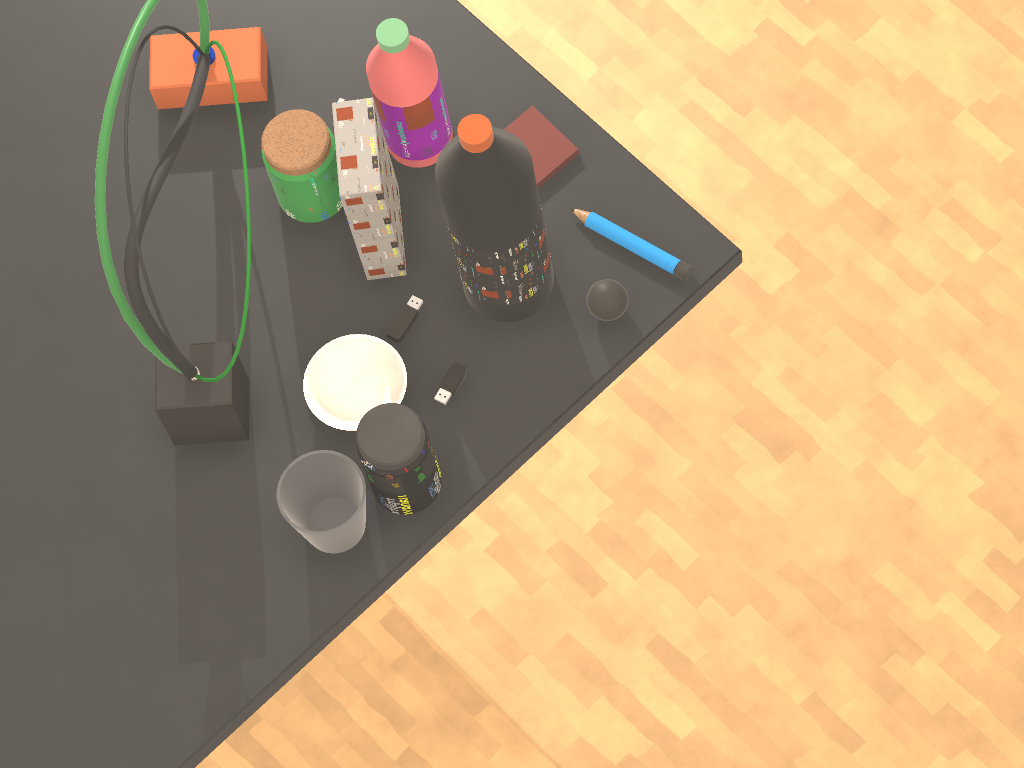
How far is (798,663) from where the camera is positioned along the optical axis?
3286 mm

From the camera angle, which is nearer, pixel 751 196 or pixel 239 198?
pixel 239 198

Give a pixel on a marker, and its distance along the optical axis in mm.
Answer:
(634,244), 2763 mm

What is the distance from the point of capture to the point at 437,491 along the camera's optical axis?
8.810ft

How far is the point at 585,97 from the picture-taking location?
141.58 inches

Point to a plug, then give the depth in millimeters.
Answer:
(404, 319), 2760 millimeters

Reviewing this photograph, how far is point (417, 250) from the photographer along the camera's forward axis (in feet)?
9.182

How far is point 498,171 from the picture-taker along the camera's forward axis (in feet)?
8.278

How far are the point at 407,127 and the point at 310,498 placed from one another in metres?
0.370

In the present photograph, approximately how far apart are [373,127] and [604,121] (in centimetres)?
96.8

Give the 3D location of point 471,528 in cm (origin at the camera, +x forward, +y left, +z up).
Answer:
(338.7, 4.8, -17.0)

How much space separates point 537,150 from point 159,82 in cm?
38.1

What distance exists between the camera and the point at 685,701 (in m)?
3.280

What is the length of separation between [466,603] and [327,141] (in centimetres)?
80.1

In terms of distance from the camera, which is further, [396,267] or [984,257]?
[984,257]

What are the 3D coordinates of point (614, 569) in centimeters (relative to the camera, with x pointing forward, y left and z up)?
(335.0, -11.9, -21.6)

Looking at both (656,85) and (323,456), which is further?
(656,85)

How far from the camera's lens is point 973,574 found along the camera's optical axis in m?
3.307

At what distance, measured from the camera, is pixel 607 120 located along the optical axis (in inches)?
140.96
